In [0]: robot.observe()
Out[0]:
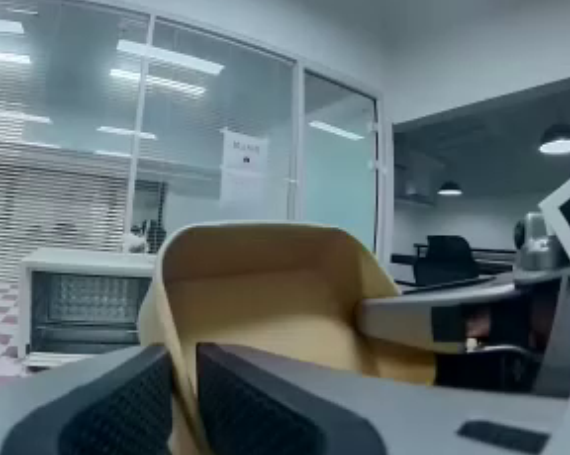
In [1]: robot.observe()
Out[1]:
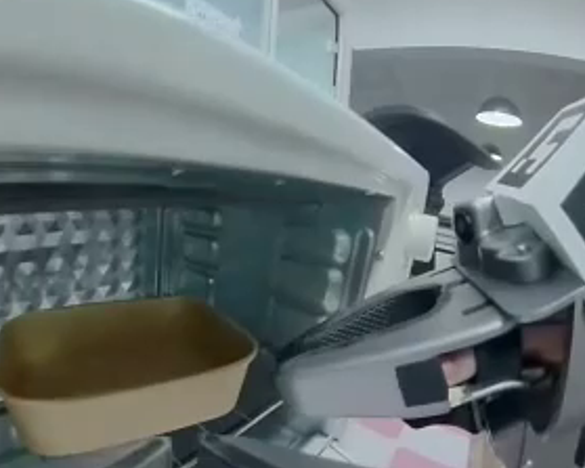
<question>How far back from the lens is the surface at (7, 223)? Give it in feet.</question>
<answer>0.6 ft</answer>
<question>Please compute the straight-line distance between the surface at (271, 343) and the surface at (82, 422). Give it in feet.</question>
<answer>0.6 ft</answer>
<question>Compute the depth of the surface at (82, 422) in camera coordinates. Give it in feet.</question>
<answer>0.4 ft</answer>
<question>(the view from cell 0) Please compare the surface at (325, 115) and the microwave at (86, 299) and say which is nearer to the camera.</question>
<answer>the microwave at (86, 299)</answer>
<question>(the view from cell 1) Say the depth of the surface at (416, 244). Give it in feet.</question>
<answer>0.9 ft</answer>
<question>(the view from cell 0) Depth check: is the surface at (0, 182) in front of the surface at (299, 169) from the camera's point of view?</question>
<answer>yep</answer>
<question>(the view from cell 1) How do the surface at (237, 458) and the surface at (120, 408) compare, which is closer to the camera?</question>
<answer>the surface at (237, 458)</answer>
